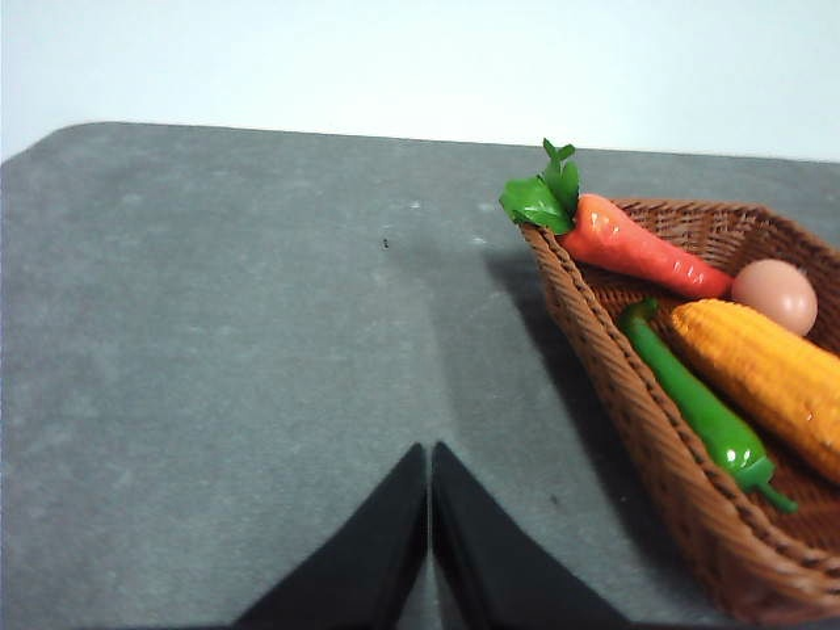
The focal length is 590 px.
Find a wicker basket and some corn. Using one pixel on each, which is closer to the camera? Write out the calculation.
Wicker basket: at (656, 420), depth ~ 22.6 cm
Corn: at (769, 366), depth ~ 28.5 cm
Comparison: 22.6 < 28.5
Closer to the camera: wicker basket
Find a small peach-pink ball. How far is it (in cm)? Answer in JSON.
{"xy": [777, 292], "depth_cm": 35.5}
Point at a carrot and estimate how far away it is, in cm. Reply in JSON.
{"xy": [643, 247], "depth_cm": 37.7}
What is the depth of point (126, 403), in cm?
30.2
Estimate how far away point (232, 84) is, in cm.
67.6
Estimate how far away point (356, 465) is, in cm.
28.0
